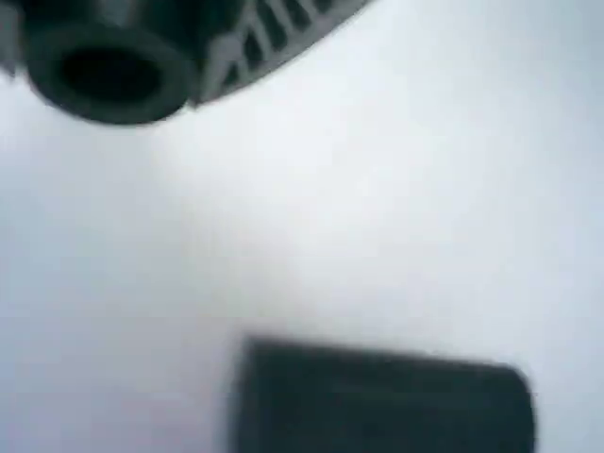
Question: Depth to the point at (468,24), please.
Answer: I'd say 5.6 inches.

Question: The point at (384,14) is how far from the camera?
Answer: 5.5 inches, roughly.

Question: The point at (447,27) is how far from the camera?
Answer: Close to 5.6 inches.

